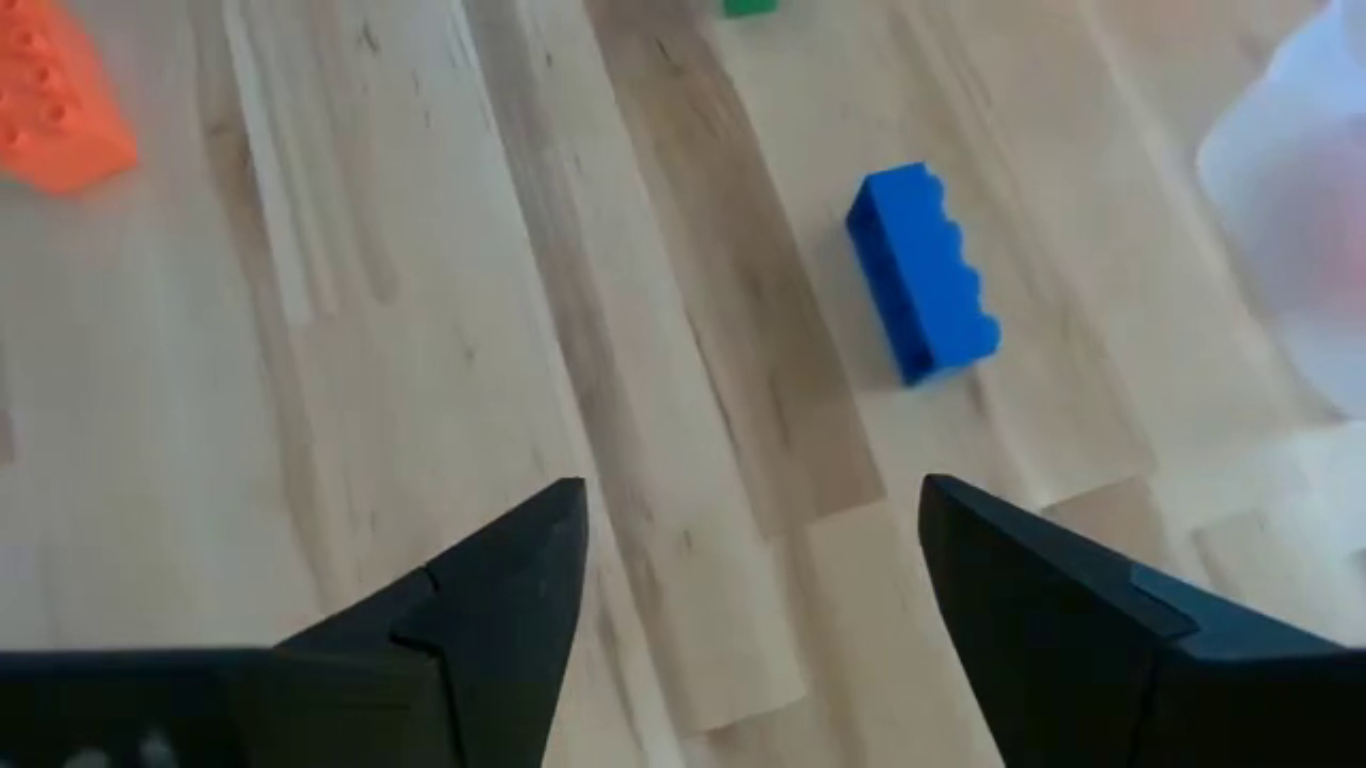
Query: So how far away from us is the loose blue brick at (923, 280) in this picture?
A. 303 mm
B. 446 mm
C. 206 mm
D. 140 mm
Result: C
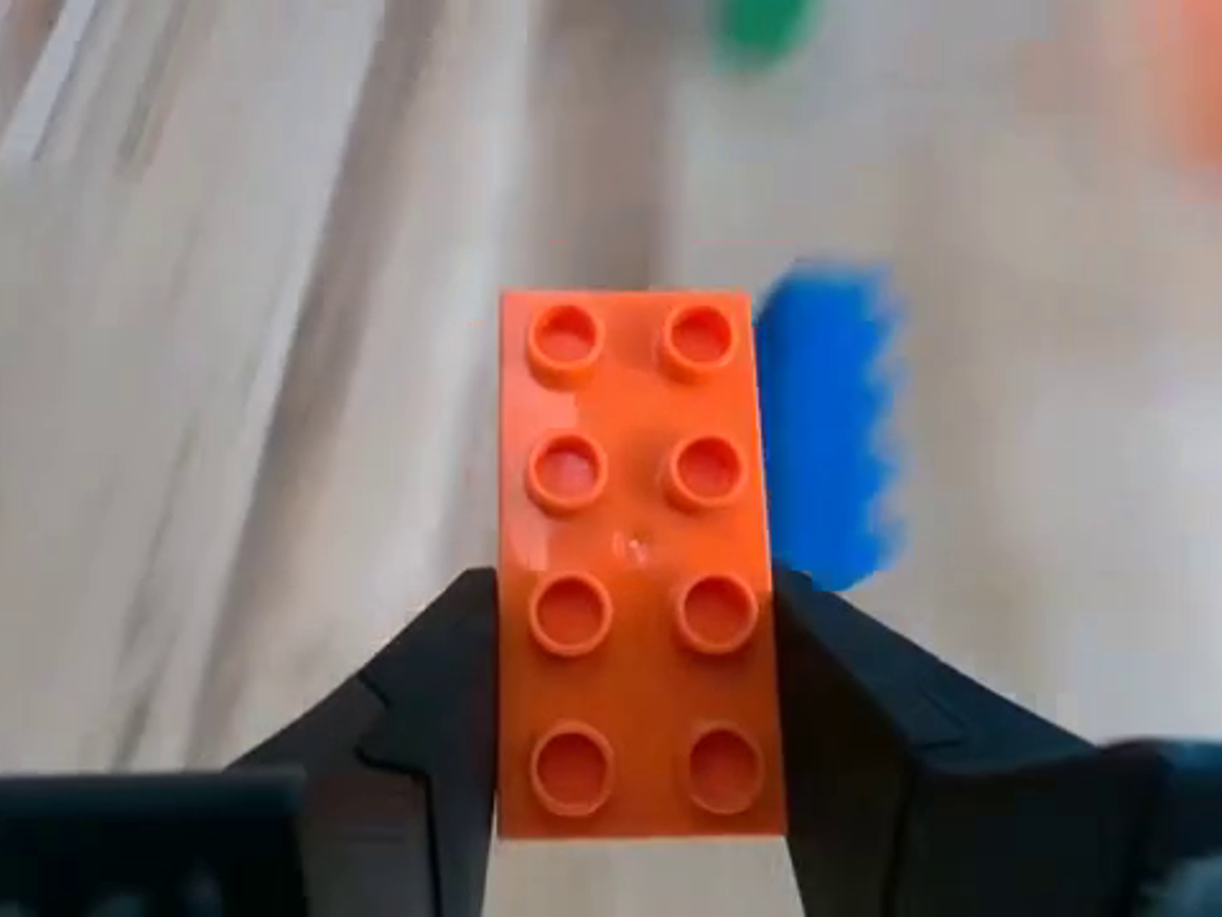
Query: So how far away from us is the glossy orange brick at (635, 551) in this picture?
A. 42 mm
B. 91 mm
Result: B
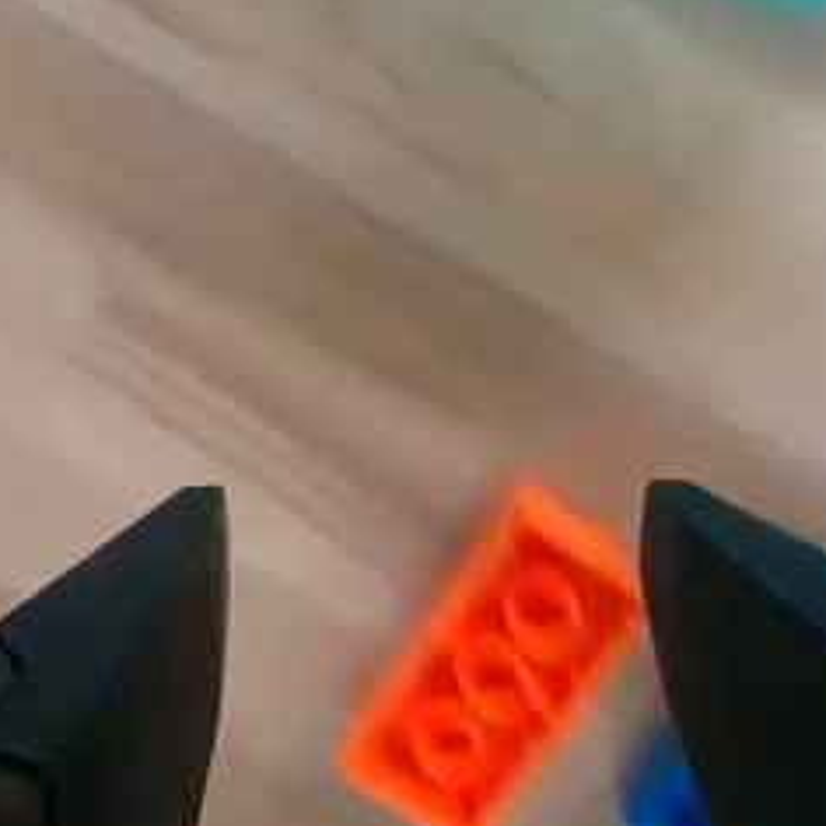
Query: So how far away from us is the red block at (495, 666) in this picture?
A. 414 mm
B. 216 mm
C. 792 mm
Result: B
